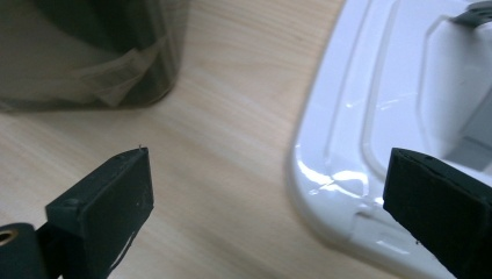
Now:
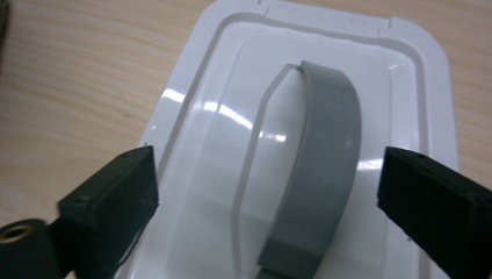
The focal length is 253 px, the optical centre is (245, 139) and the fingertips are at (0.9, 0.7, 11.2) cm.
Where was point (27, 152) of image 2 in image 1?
[219, 54]
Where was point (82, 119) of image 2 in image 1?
[262, 37]
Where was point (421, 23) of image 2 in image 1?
out of view
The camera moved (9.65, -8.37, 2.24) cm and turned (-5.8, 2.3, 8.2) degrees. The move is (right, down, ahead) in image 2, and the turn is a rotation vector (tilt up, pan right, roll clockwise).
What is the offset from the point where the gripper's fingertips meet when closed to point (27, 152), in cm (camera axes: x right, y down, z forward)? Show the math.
Same point in image 1: (219, 54)
Lens distortion: small
Corrected for the turn = (219, 54) rotated by (5.8, -2.3, -8.2) degrees = (193, 29)
Shift in x = 193 − 27 = 166 px
Pixels from centre = 193 − 245 = -52 px
Depth = (focal length × move right − pixels from centre × move ahead) ÷ shift = (253 × 9.65 − (-52) × 2.24) ÷ 166 = (2441.45 − (-116.48)) ÷ 166 = 2557.93 ÷ 166 = 15.4 cm
Right of the camera = (x − centre x) × depth ÷ focal length = (27 − 245) × 15.4 ÷ 253 = -13.3 cm
Down from the camera = (y − centre y) × depth ÷ focal length = (152 − 139) × 15.4 ÷ 253 = 0.8 cm
Offset = (right, down, depth) − fingertips = (-13.3, 0.8, 15.4) − (0.9, 0.7, 11.2) = (-14.2, 0.1, 4.2) cm
Between the fingers? no
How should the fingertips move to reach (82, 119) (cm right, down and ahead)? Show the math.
Same point in image 1: (262, 37)
Lens distortion: small
Corrected for the turn = (262, 37) rotated by (5.8, -2.3, -8.2) degrees = (235, 5)
Shift in x = 235 − 82 = 153 px
Pixels from centre = 235 − 245 = -10 px
Depth = (focal length × move right − pixels from centre × move ahead) ÷ shift = (253 × 9.65 − (-10) × 2.24) ÷ 153 = (2441.45 − (-22.4)) ÷ 153 = 2463.85 ÷ 153 = 16.1 cm
Right of the camera = (x − centre x) × depth ÷ focal length = (82 − 245) × 16.1 ÷ 253 = -10.4 cm
Down from the camera = (y − centre y) × depth ÷ focal length = (119 − 139) × 16.1 ÷ 253 = -1.3 cm
Offset = (right, down, depth) − fingertips = (-10.4, -1.3, 16.1) − (0.9, 0.7, 11.2) = (-11.3, -2.0, 4.9) cm
Between the fingers? no
